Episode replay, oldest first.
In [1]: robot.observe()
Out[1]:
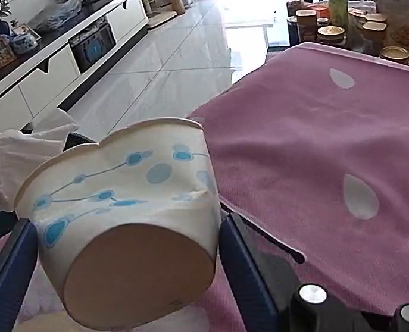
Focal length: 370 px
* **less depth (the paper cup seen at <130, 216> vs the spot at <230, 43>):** paper cup seen at <130, 216>
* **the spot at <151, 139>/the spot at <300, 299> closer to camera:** spot at <300, 299>
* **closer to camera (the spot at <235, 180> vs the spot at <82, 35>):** spot at <235, 180>
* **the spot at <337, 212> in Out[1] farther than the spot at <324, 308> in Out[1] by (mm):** 154
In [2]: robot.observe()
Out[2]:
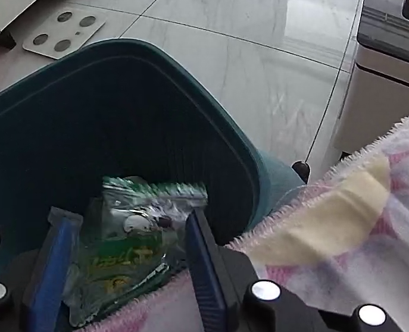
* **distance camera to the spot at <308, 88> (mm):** 1103
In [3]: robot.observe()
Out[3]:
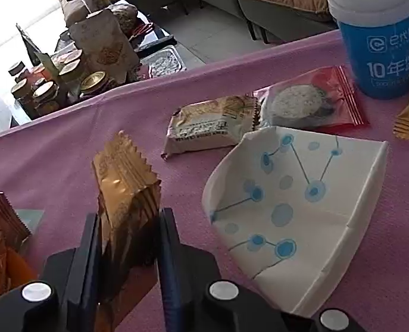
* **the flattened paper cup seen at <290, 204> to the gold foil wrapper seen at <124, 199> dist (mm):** 74
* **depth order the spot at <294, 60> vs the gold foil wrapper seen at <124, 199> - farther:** spot at <294, 60>
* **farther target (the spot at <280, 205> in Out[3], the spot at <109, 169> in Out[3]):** spot at <280, 205> in Out[3]
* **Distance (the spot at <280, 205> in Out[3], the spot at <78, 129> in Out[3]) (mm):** 232
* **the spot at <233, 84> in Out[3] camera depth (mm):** 279
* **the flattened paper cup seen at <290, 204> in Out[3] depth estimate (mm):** 149
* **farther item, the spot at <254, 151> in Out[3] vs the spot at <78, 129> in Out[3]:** spot at <78, 129> in Out[3]
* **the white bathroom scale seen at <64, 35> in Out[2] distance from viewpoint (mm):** 1330
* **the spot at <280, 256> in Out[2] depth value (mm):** 115
